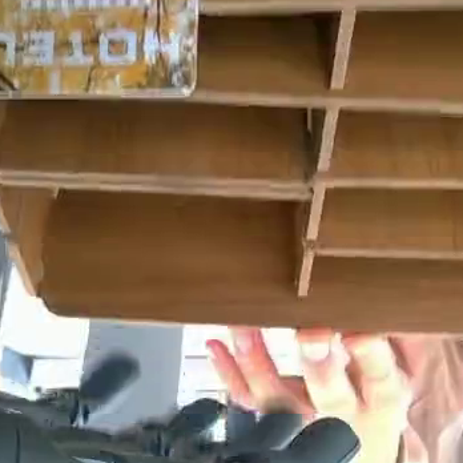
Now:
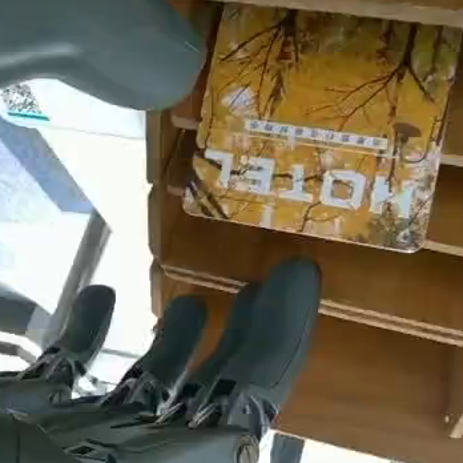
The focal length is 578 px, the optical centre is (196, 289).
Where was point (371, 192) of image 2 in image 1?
[143, 45]
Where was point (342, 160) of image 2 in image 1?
[114, 21]
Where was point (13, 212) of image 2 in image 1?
out of view
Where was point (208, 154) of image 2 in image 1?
out of view
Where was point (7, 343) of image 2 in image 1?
out of view
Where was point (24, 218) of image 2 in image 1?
out of view
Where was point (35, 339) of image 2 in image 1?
out of view
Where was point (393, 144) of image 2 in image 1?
out of view
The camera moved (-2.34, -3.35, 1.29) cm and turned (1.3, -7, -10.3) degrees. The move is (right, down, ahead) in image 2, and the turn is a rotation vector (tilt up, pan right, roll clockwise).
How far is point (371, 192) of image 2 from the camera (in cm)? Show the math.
Match in image 1: (143, 45)
Lens distortion: small
Without the rotation = (143, 45) rotated by (-1.3, 7, 10.3) degrees = (256, 61)
Shift in y = 61 - 192 = -131 px
Pixels from centre = 61 - 289 = -228 px
Depth = (focal length × move down - pixels from centre × move ahead) / shift = (578 × (-3.35) - (-228) × 1.29) / (-131) = (-1936.3 - (-294.12)) / (-131) = -1642.18 / (-131) = 12.5 cm
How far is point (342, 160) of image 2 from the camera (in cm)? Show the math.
Match in image 1: (114, 21)
Lens distortion: small
Without the rotation = (114, 21) rotated by (-1.3, 7, 10.3) degrees = (232, 34)
Shift in y = 34 - 160 = -126 px
Pixels from centre = 34 - 289 = -255 px
Depth = (focal length × move down - pixels from centre × move ahead) / shift = (578 × (-3.35) - (-255) × 1.29) / (-126) = (-1936.3 - (-328.95)) / (-126) = -1607.35 / (-126) = 12.8 cm
